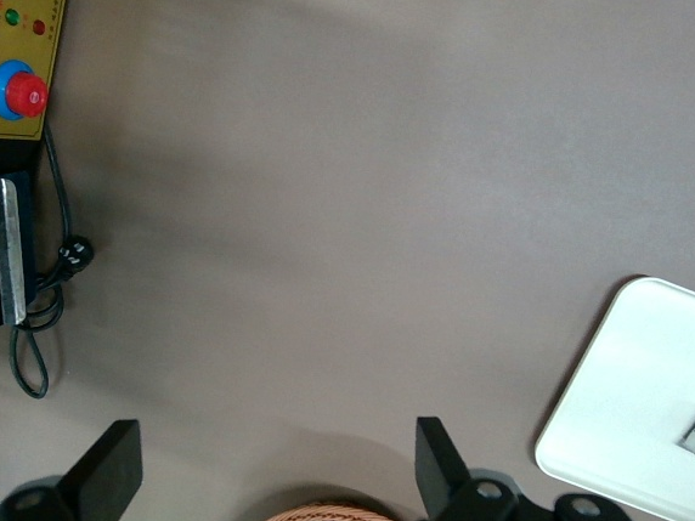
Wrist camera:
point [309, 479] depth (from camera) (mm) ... 568
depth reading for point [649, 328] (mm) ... 510
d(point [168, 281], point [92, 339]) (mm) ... 122
